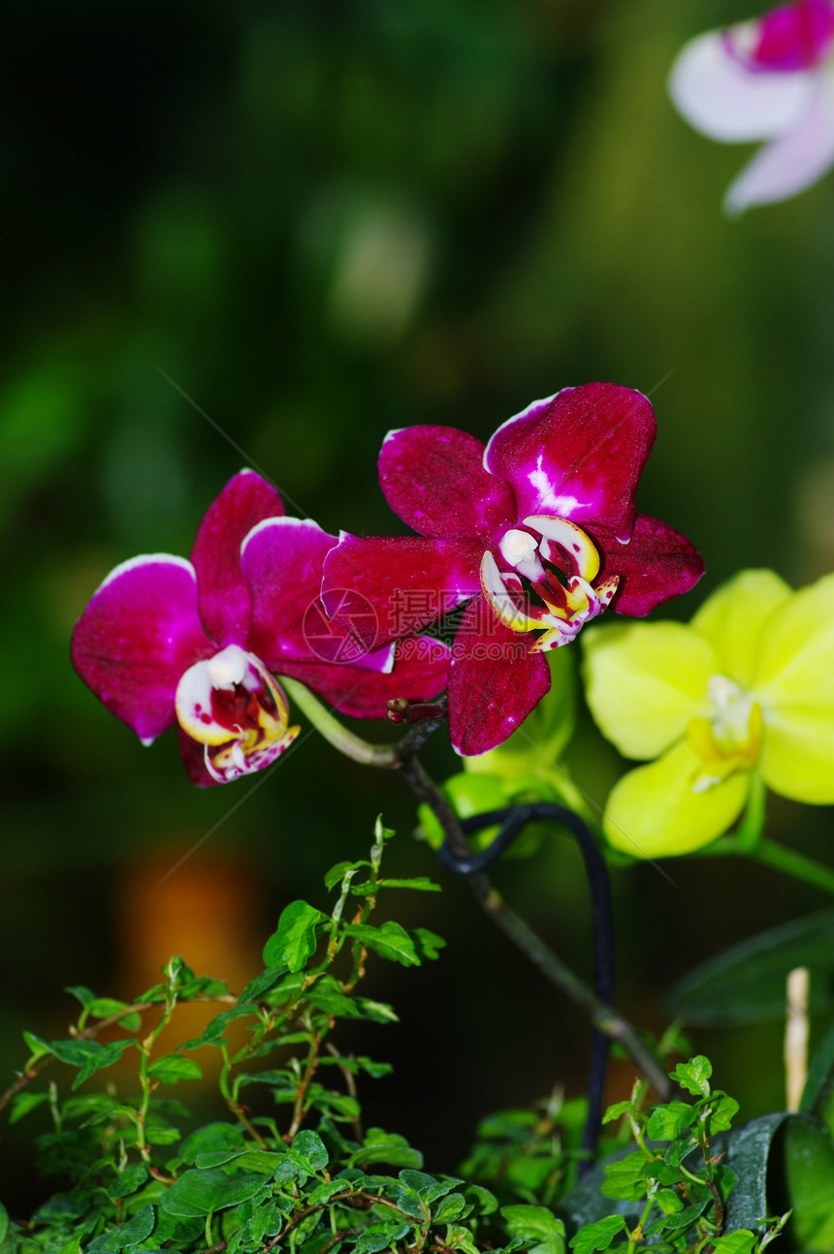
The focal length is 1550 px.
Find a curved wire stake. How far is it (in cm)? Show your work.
Pixel: (597, 909)
Edges: (522, 806), (593, 1165)
Apparent span = √((593 - 522)² + (1165 - 806)²) = 366 px
Physical span ≈ 10.3 cm
Depth = focal length · physical span / apparent span = 1550 · 10.3 / 366 = 43.6 cm
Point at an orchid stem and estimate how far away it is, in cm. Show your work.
Pixel: (534, 942)
Edges: (399, 768), (667, 1100)
Apparent span = √((667 - 399)² + (1100 - 768)²) = 427 px
Physical span ≈ 11.8 cm
Depth = focal length · physical span / apparent span = 1550 · 11.8 / 427 = 42.8 cm
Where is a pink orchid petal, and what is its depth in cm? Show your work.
Pixel: (141, 641)
Edges: (128, 724), (156, 553)
Apparent span = √((156 - 128)² + (724 - 553)²) = 173 px
Physical span ≈ 4.7 cm
Depth = focal length · physical span / apparent span = 1550 · 4.7 / 173 = 42.1 cm
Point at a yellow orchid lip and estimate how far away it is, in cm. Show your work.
Pixel: (234, 712)
Edges: (210, 657), (256, 770)
Apparent span = √((256 - 210)² + (770 - 657)²) = 122 px
Physical span ≈ 3.2 cm
Depth = focal length · physical span / apparent span = 1550 · 3.2 / 122 = 40.7 cm
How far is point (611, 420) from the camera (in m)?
0.382
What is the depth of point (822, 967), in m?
0.521
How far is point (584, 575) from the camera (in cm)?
37.9
